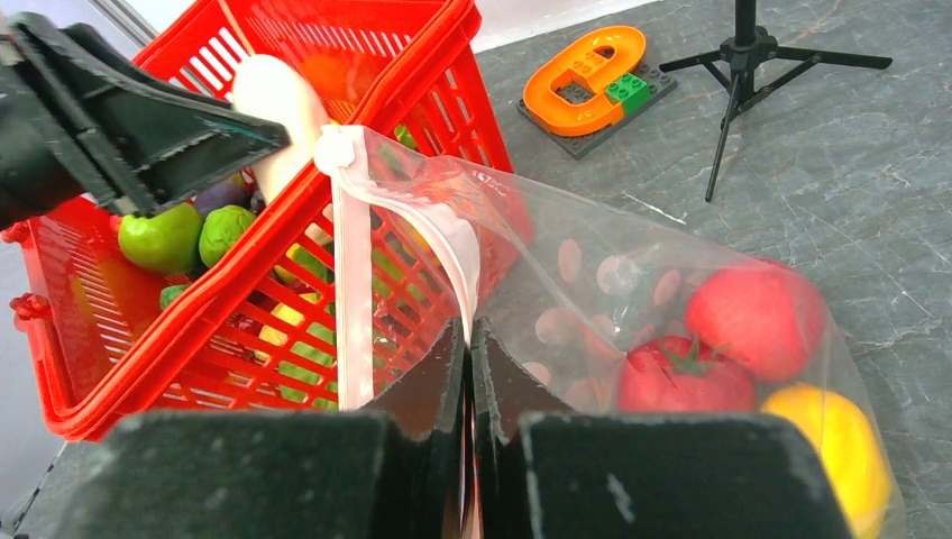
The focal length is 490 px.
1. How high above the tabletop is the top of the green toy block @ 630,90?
It reaches 1.2 inches.
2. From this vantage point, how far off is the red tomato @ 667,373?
About 12.4 inches from the camera.
